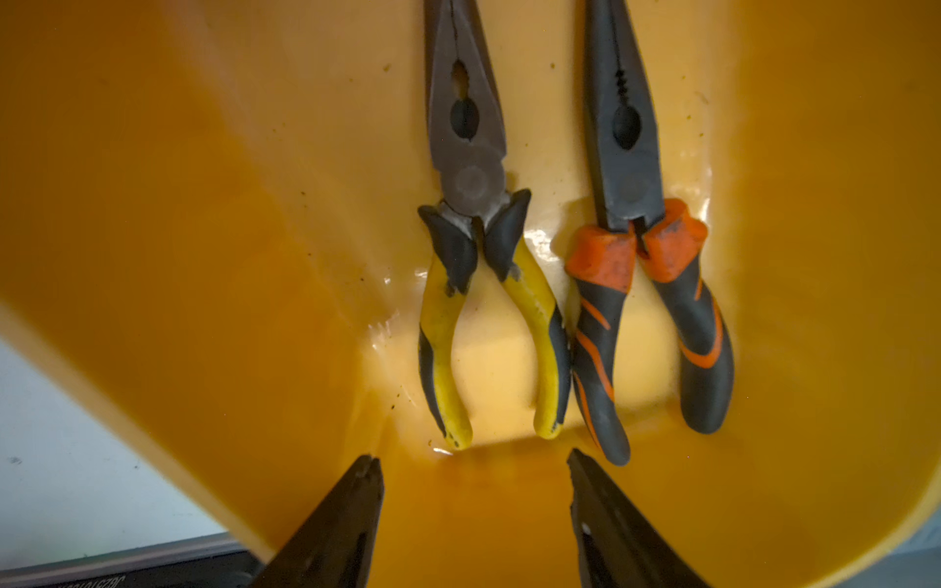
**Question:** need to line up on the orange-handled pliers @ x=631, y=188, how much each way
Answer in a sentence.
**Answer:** Pointing the fingers straight at the orange-handled pliers @ x=631, y=188 calls for a shift of 47 mm to the right and 69 mm up.

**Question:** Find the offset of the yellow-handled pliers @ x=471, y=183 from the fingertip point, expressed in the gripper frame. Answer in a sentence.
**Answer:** Getting the fingertips onto the yellow-handled pliers @ x=471, y=183 requires moving 0 mm to the right, 71 mm up and 34 mm forward.

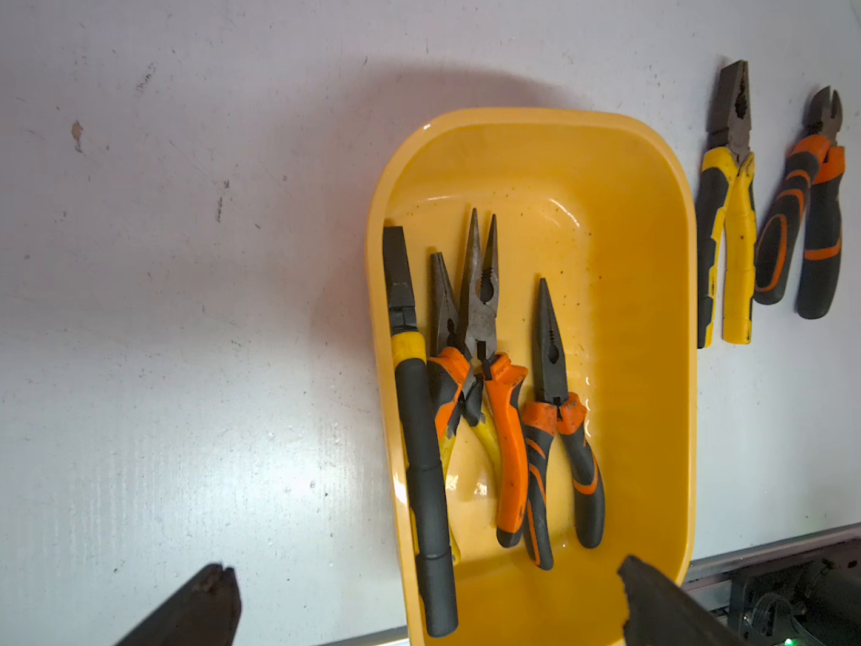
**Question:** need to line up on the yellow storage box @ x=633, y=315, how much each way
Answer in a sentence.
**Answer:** Pointing the fingers straight at the yellow storage box @ x=633, y=315 calls for a shift of 121 mm to the right and 4 mm up.

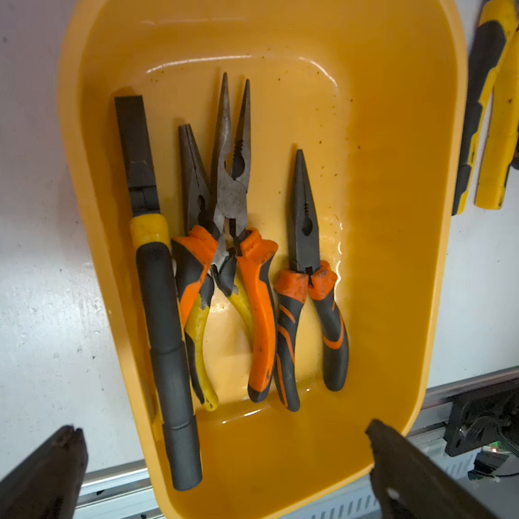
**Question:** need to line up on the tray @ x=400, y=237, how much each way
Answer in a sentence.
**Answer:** Pointing the fingers straight at the tray @ x=400, y=237 calls for a shift of 102 mm to the right and 24 mm up.

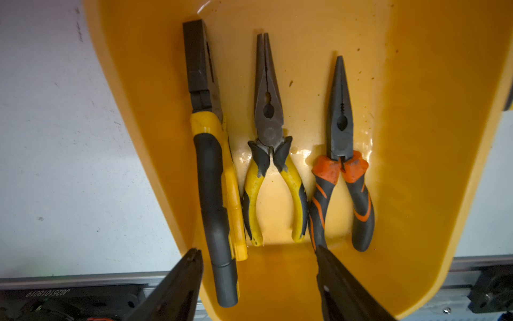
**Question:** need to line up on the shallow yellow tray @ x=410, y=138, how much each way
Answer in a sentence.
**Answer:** Pointing the fingers straight at the shallow yellow tray @ x=410, y=138 calls for a shift of 106 mm to the right and 43 mm up.

